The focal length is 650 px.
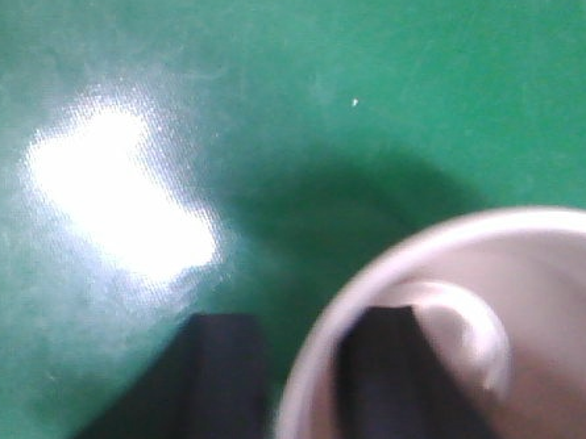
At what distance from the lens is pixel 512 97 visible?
20.3 cm

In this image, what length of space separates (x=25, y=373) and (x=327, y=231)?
100 mm

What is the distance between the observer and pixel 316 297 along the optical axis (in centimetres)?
20.2

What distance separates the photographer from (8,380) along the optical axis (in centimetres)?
19.9

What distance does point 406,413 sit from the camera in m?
0.082

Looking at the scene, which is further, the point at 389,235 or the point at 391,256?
the point at 389,235

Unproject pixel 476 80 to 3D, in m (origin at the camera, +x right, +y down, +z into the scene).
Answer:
(0.057, -0.044, 0.203)

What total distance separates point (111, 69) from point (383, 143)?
0.087m

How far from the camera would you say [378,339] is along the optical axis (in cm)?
9.9

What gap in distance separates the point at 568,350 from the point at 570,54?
10.1cm

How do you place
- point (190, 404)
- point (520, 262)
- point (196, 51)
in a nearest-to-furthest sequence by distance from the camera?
1. point (190, 404)
2. point (520, 262)
3. point (196, 51)

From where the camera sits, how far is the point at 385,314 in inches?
4.17

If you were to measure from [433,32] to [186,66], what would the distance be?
0.078 metres

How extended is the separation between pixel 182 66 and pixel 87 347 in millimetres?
90

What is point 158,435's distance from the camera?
0.077 metres

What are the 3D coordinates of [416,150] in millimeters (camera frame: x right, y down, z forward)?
(39, -22, 202)

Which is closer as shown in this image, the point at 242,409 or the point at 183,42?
the point at 242,409

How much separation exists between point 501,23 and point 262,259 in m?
0.106

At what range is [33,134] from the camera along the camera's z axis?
197mm

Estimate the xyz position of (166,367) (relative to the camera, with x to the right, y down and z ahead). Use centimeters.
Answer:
(-1.7, 2.1, 9.2)

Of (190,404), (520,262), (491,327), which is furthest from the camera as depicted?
(491,327)

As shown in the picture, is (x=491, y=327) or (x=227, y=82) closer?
(x=491, y=327)

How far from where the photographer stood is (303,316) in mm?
202
